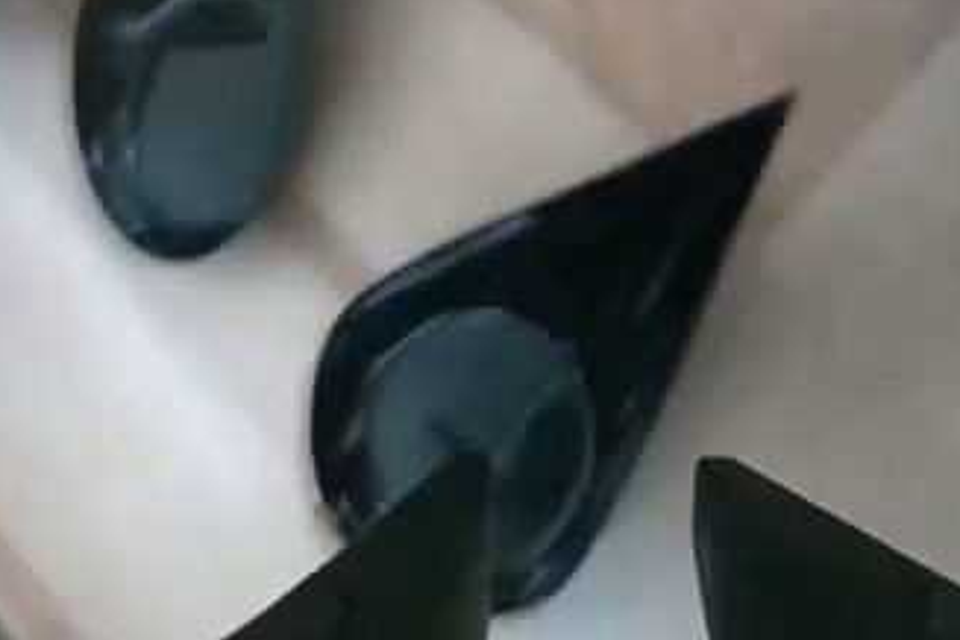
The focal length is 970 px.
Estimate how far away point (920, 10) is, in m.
0.103
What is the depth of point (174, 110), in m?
0.147
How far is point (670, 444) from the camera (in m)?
0.123
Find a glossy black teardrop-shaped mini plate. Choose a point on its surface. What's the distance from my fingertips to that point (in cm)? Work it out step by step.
Where the fingertips would meet: at (600, 499), depth ≈ 10.9 cm
Glossy black teardrop-shaped mini plate: at (506, 353), depth ≈ 11.9 cm
Ahead = object depth - fingertip depth = 11.9 - 10.9 = 1.0 cm
Right of the fingertips ≈ -1.1 cm
Down from the fingertips ≈ -1.6 cm
Total distance = √(ahead² + right² + down²) = √(1.0² + (-1.1)² + (-1.6)²) = 2.2 cm
